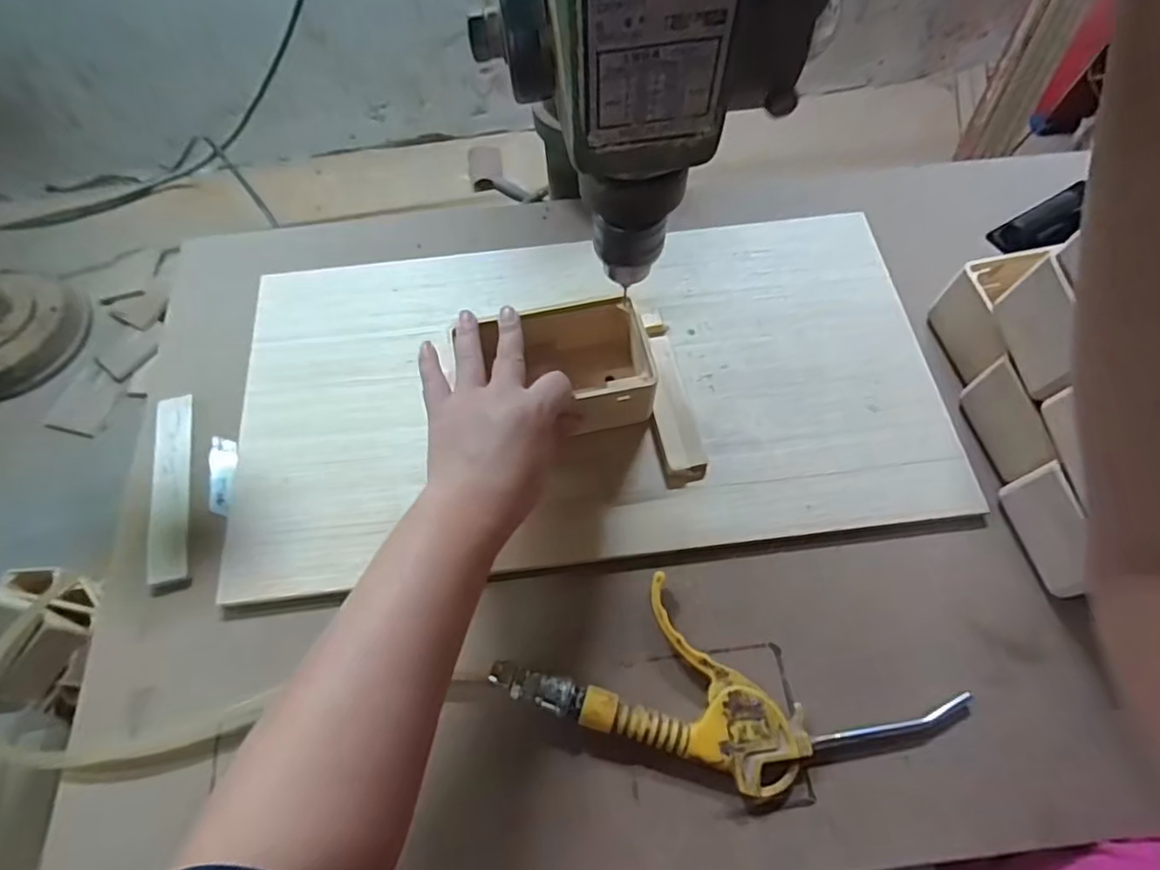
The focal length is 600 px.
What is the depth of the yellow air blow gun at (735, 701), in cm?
34.2
